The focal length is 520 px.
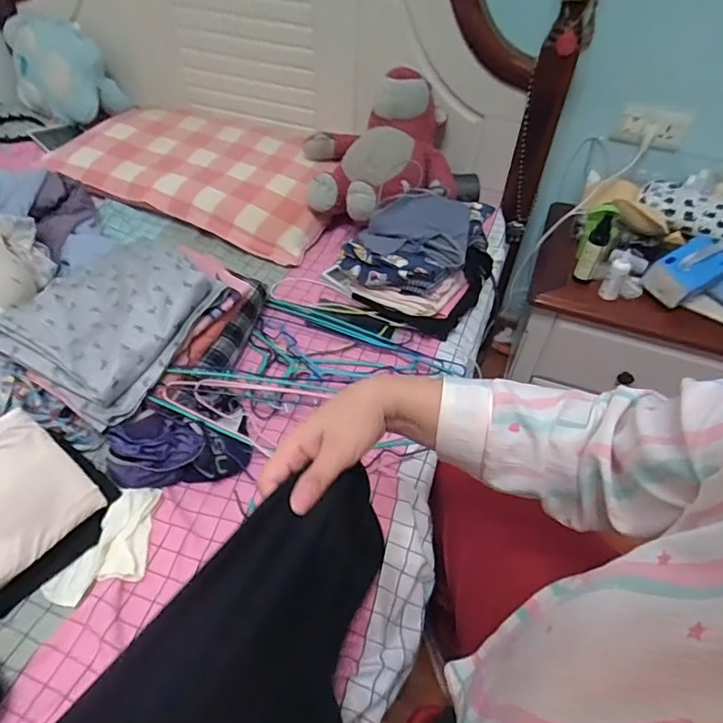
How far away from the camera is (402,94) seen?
111.1 cm

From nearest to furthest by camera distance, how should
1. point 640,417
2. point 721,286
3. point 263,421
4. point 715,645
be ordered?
point 715,645 < point 640,417 < point 263,421 < point 721,286

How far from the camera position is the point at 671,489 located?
1.091ft

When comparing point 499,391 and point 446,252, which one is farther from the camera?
point 446,252

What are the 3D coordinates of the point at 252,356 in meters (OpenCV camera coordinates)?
(-0.190, -0.008, 0.902)

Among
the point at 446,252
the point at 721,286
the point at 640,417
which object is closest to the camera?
the point at 640,417

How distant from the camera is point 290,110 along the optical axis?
1.275 meters

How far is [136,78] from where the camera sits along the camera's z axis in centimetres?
139.4

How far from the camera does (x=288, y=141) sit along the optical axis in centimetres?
126.1

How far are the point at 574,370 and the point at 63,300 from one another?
99.1 centimetres

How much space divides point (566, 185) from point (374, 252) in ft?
2.239

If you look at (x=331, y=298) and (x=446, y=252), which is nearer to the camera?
(x=446, y=252)

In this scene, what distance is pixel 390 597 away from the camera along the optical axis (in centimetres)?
64.5

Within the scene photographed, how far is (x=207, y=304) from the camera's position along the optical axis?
79.5cm

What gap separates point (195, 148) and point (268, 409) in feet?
2.486

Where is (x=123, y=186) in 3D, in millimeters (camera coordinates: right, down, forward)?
(-529, -388, 1145)

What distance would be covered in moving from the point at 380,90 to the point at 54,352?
839mm

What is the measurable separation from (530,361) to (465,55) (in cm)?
64.8

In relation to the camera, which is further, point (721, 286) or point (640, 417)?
point (721, 286)

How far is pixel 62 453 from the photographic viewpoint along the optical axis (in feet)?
2.179

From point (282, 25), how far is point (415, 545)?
1.144 m

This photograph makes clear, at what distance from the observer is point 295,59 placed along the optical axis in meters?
1.203

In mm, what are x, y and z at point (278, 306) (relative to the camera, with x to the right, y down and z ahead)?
(-157, -104, 973)
